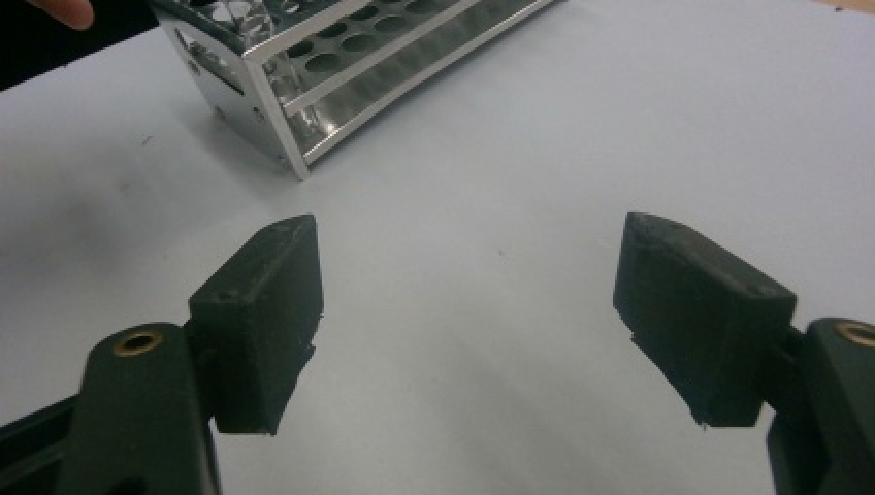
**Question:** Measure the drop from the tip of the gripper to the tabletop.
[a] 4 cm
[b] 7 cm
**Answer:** b

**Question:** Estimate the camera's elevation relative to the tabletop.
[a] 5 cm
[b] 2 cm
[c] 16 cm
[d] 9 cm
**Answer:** c

